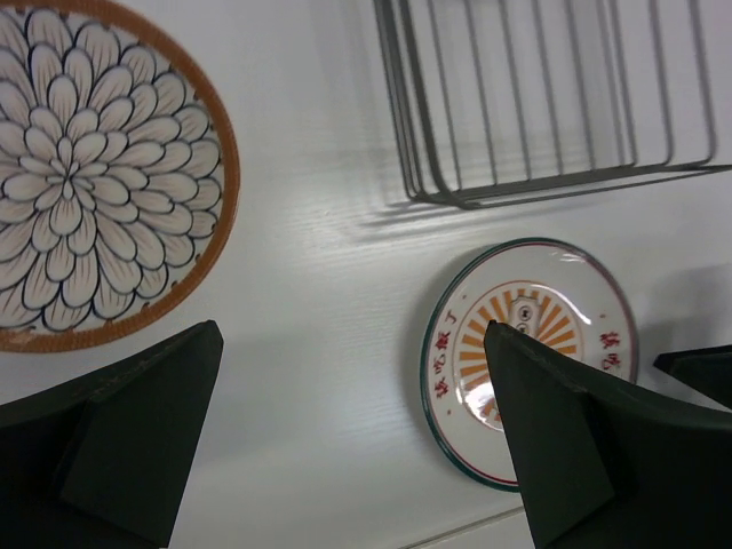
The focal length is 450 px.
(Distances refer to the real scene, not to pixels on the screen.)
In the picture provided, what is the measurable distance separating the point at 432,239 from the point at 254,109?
0.523ft

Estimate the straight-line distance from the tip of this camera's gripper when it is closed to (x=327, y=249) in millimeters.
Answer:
180

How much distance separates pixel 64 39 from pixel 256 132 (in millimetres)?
119

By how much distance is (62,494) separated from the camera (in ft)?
0.236

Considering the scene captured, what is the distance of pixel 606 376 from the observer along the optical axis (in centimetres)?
9.2

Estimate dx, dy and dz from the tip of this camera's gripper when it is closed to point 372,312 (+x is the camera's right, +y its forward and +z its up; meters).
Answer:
(0.008, 0.184, -0.010)

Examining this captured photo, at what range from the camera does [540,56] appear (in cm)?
37.0

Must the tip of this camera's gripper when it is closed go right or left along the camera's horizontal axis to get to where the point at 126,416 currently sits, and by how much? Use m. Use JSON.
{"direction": "left", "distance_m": 0.043}

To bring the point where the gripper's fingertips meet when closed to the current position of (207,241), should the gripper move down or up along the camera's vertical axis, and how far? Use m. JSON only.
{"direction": "up", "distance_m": 0.039}

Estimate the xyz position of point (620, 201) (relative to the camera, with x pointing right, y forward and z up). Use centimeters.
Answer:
(22.2, 39.6, 6.5)

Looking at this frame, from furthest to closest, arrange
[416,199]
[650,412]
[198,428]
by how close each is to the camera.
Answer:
[416,199] > [198,428] > [650,412]

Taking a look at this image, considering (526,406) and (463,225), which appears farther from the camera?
(463,225)

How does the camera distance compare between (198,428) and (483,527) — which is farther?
(483,527)

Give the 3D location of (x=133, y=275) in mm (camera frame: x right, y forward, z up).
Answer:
(-149, 279, 0)

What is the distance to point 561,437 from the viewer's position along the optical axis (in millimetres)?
90

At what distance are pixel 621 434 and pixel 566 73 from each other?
387 mm

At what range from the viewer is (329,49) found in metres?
0.321

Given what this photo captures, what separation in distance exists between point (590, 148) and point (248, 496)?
39.0 centimetres

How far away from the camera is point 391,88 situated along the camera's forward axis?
1.096 ft

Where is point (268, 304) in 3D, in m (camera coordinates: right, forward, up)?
(-0.071, 0.312, -0.021)

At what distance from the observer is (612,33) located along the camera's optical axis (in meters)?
0.391

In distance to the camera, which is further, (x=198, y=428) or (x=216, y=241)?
(x=216, y=241)

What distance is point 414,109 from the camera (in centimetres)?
33.9

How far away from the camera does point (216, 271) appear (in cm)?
30.3

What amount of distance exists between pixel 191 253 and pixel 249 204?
5.4cm

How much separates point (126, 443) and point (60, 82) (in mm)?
272

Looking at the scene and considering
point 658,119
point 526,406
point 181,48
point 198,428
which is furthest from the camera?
point 658,119
